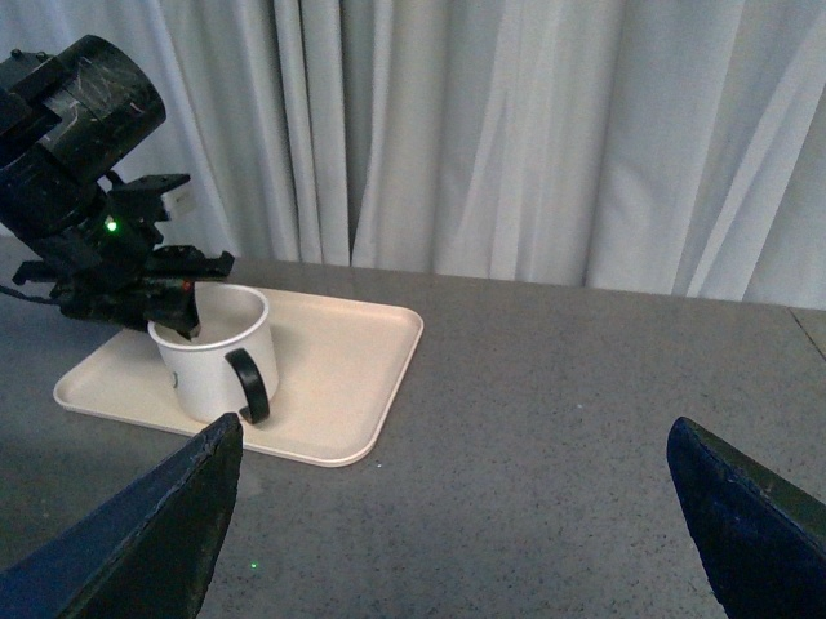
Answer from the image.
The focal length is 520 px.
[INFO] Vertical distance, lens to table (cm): 31.3
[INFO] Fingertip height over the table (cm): 24.0
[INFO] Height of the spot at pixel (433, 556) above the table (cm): 0.0
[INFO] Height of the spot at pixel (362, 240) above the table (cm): 3.8
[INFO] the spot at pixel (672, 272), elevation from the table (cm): 4.0
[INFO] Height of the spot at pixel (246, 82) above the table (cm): 22.9
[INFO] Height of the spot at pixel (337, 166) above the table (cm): 13.7
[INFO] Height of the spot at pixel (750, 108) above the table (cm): 22.1
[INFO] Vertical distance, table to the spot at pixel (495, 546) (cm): 0.0
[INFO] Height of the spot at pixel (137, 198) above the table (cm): 19.3
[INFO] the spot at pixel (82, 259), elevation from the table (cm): 16.4
